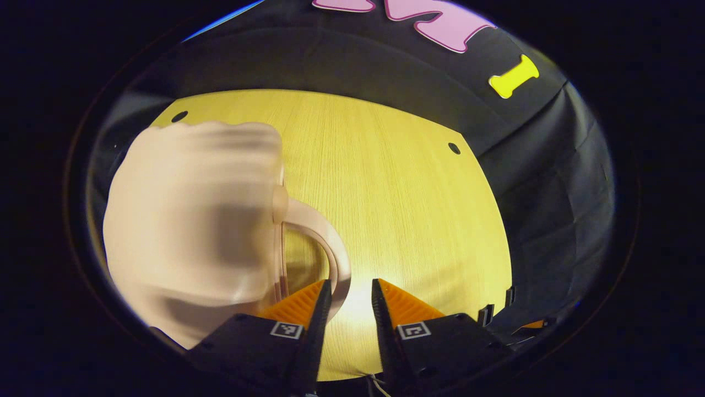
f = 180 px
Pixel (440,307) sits 9.7 inches from the camera.
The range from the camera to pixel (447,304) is 9.9 inches.
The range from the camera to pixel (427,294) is 9.9 inches.
